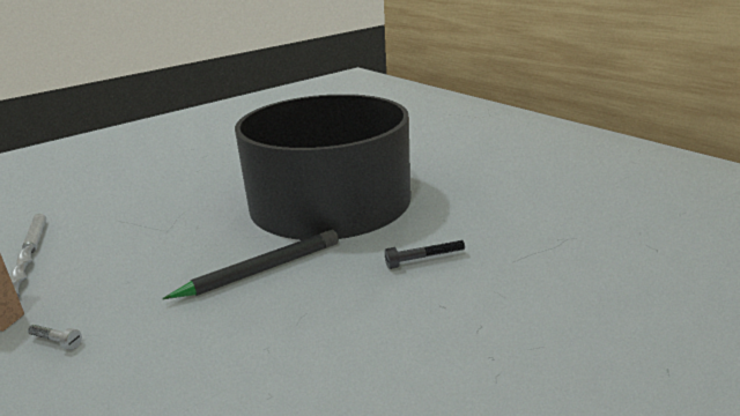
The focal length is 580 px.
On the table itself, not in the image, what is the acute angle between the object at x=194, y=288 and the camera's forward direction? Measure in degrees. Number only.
59

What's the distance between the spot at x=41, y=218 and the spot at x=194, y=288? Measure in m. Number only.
0.152

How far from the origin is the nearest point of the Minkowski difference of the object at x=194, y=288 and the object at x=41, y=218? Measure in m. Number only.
0.081

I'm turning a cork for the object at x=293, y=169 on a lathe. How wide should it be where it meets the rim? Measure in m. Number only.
0.103

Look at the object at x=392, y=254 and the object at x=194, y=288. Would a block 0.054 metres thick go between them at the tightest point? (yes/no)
no

